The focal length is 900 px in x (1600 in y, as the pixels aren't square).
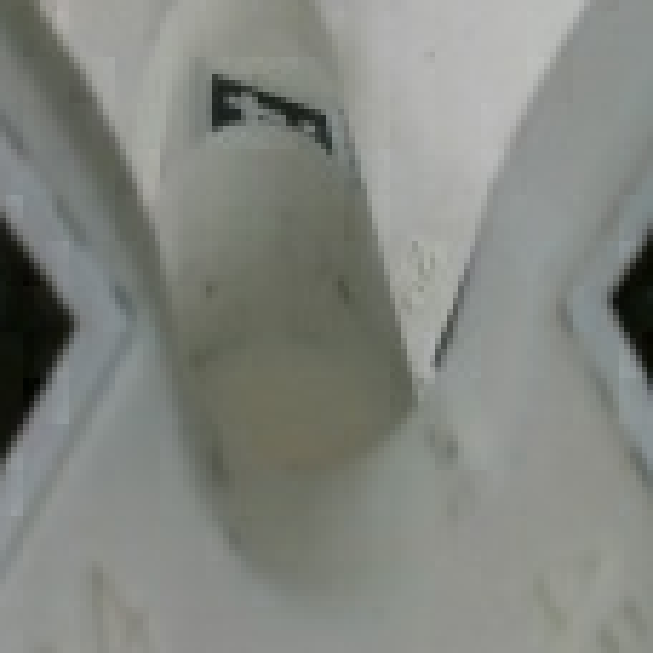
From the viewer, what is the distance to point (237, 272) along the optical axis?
0.108 meters

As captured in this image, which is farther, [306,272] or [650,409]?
[306,272]

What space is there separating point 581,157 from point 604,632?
22mm

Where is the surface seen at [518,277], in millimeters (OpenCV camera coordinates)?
(14, -2, 66)

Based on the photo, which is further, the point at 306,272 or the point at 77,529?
the point at 306,272

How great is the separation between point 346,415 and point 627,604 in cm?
3.6

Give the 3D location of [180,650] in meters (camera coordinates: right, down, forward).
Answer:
(-0.011, 0.014, 0.068)

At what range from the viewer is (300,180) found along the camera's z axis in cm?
12.4

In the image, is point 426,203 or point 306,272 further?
point 426,203

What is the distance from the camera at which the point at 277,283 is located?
107 millimetres

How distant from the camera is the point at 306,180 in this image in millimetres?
125

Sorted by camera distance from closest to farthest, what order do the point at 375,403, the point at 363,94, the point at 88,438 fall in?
the point at 88,438 < the point at 375,403 < the point at 363,94

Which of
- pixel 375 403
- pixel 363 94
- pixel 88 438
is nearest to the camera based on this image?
pixel 88 438

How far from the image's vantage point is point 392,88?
0.629 ft

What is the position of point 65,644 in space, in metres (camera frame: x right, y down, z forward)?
(-0.019, 0.013, 0.065)

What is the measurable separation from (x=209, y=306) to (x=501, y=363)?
0.046 metres

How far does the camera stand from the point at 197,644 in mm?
68

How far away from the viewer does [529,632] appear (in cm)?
7.2

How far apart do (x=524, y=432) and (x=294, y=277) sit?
4.6cm

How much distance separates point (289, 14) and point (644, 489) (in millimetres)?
118

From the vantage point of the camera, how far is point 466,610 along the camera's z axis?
71 mm

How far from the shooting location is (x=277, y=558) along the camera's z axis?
71mm
